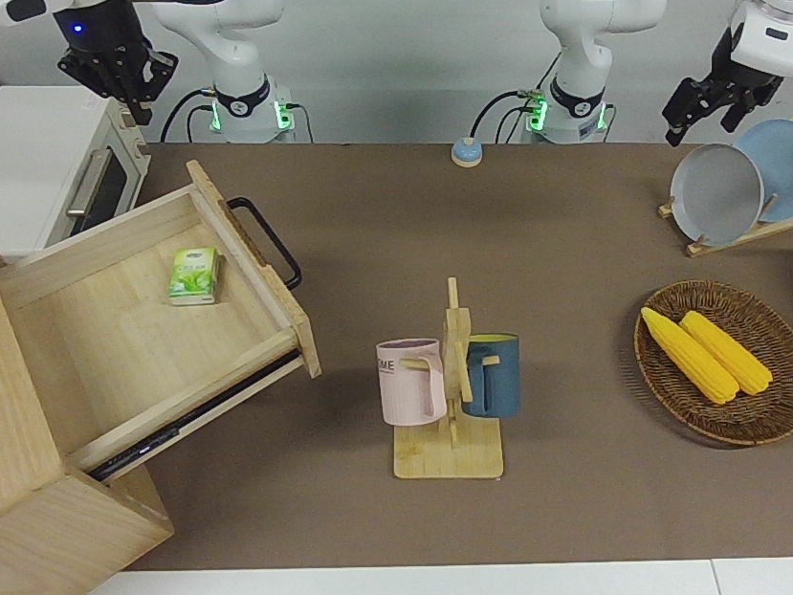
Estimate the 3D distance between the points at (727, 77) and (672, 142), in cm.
11.1
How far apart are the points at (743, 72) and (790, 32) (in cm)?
7.1
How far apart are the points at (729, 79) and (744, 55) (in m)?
0.085
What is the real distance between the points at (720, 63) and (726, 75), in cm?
1.5
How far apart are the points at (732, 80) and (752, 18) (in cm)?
8.5
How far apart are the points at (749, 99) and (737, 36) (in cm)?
15.1
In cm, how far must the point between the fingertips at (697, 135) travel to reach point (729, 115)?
4.8
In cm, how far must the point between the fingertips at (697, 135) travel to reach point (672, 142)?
5.3
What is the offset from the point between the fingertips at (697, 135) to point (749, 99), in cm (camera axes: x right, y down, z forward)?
3.7, -3.3, -5.9
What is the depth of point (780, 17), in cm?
60.5
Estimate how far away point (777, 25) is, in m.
0.607
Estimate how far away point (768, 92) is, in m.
0.752
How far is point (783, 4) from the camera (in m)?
0.595
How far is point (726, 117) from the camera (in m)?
0.802
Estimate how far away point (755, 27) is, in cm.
60.9
